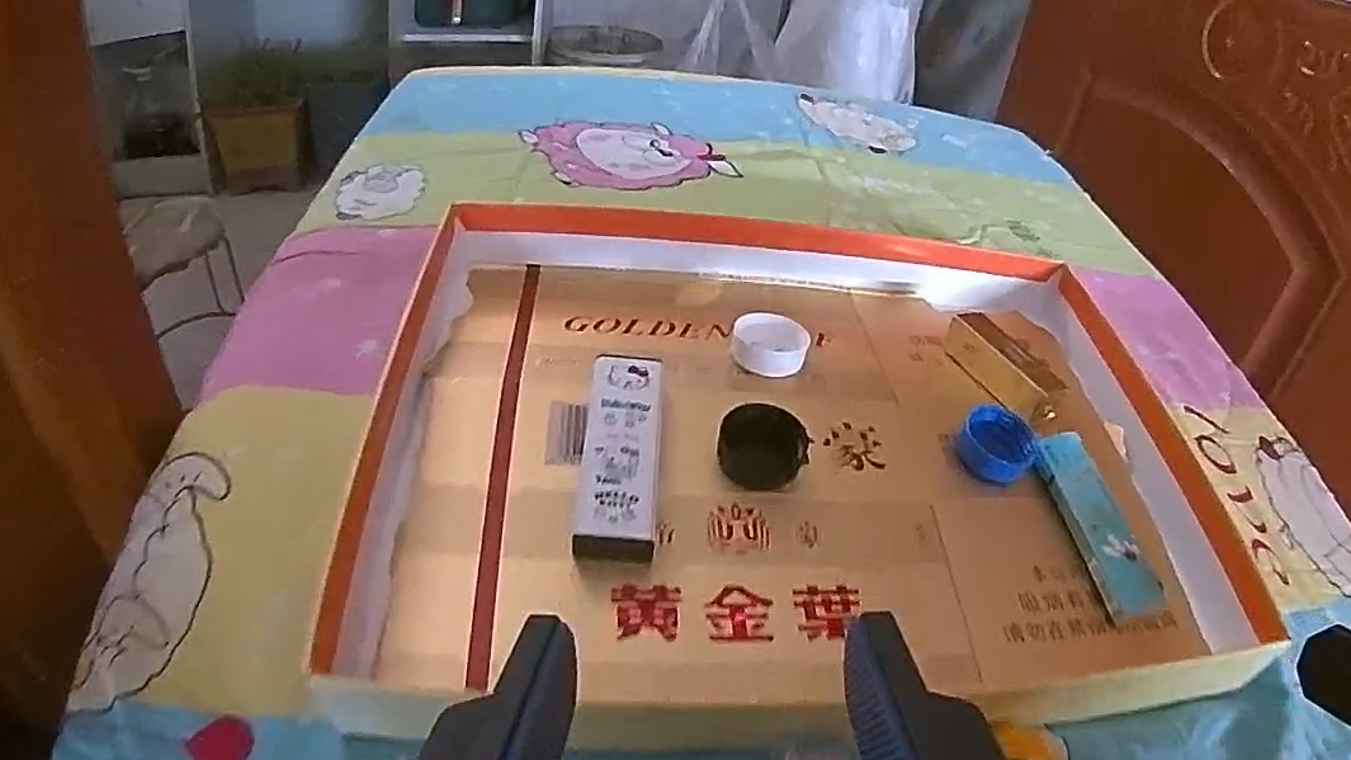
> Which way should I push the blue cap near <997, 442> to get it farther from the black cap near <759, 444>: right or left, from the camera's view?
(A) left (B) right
(B) right
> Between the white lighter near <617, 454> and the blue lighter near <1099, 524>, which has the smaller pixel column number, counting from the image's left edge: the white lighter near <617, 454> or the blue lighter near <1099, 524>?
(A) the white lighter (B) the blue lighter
(A) the white lighter
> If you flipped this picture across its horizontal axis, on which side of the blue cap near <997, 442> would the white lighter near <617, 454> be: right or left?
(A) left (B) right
(A) left
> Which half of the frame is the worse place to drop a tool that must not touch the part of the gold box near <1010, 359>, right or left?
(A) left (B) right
(B) right
